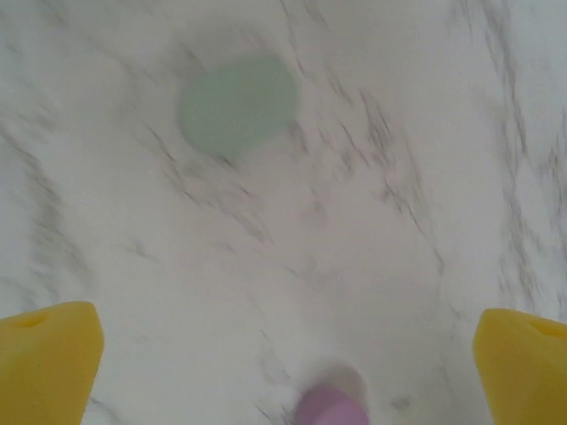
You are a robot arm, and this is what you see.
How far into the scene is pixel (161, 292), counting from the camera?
roughly 20.6 cm
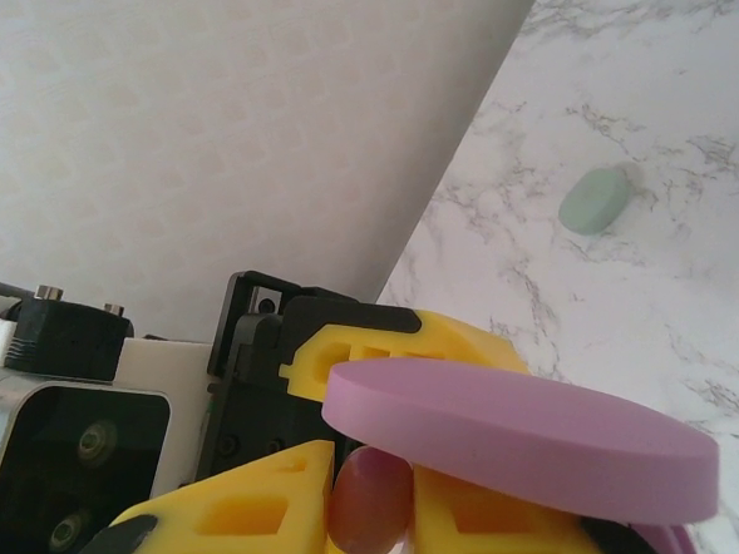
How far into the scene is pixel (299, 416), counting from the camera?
roughly 14.9 cm
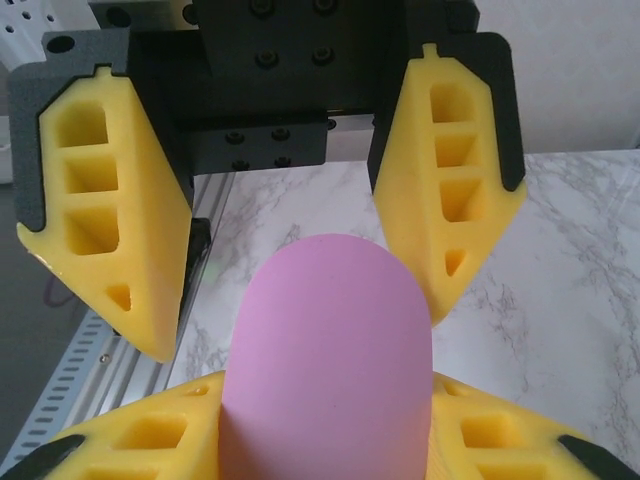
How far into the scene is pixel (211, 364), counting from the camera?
roughly 41.4 cm
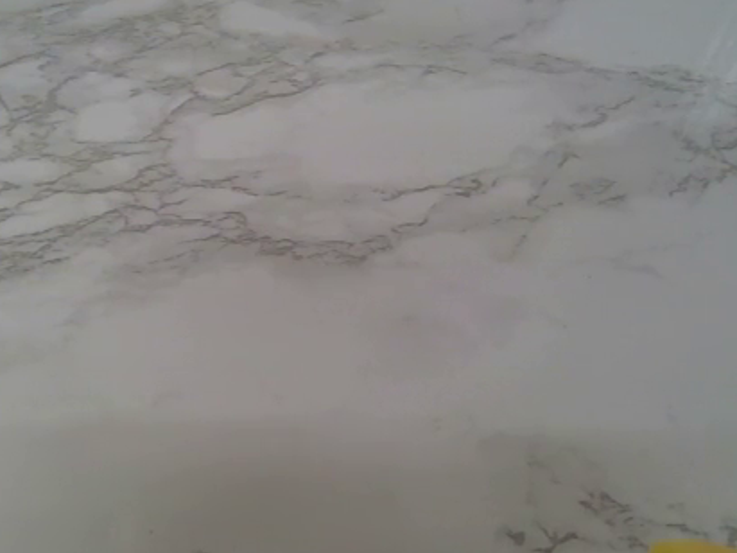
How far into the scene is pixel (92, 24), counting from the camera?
roughly 26.2 cm
